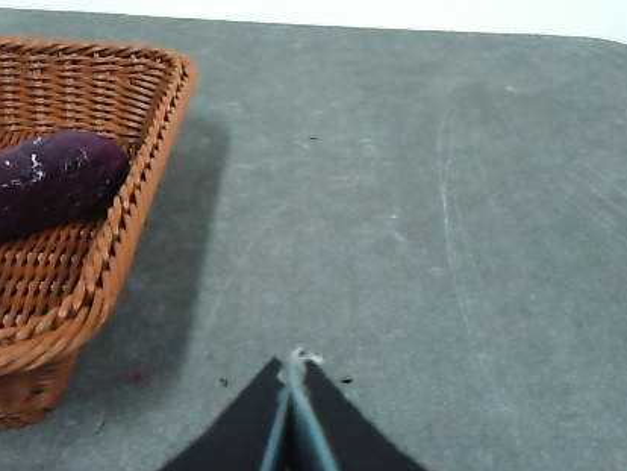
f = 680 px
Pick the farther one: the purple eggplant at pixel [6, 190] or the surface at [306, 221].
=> Checking the purple eggplant at pixel [6, 190] against the surface at [306, 221], the farther from the camera turns out to be the surface at [306, 221].
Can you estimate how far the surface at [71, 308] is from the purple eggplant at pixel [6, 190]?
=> The Euclidean distance from the purple eggplant at pixel [6, 190] to the surface at [71, 308] measures 119 millimetres.
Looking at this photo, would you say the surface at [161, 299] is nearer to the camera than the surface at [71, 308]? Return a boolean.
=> false
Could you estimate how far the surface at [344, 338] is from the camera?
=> From where the picture was taken, the surface at [344, 338] is about 317 millimetres away.
